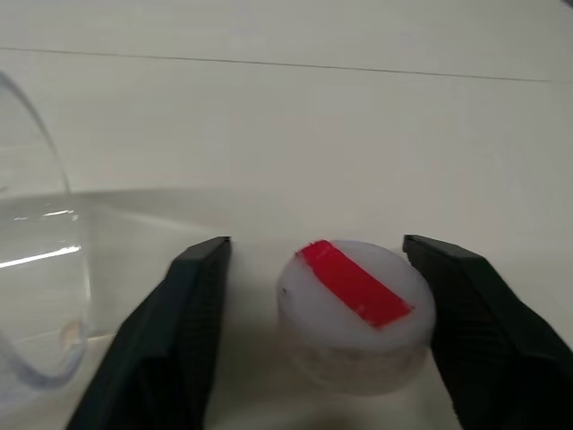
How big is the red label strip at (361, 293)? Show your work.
True span ≈ 2.7 cm
Opposite edges: (303, 248), (395, 319)
Span in the image = √((395 - 303)² + (319 - 248)²) = 116 px
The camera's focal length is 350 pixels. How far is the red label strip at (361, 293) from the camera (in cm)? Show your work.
Distance from the camera = focal length · true span / span in the image = 350 · 2.7 / 116 = 8.1 cm
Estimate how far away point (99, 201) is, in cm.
11.2
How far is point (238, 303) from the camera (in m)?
0.094
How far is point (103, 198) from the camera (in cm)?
11.3
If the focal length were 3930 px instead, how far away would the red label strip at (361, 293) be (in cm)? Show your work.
Distance from the camera = focal length · true span / span in the image = 3930 · 2.7 / 116 = 91.5 cm
